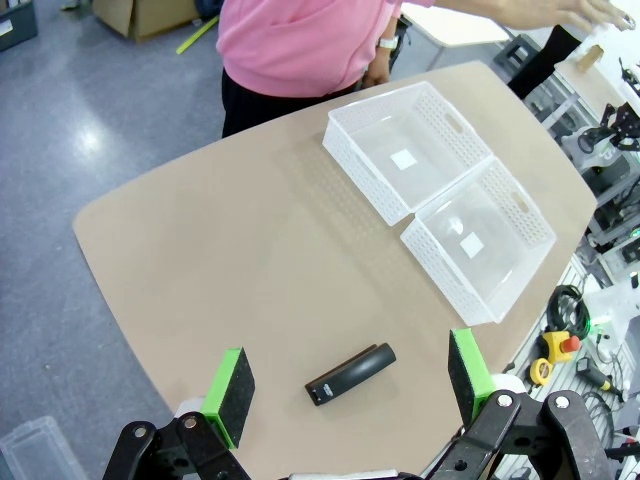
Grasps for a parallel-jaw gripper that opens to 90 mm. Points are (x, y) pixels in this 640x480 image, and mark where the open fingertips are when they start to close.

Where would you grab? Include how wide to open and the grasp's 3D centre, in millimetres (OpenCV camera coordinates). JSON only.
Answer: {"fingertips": [[338, 358], [356, 390]], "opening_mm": 51, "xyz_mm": [36, 172, 461]}

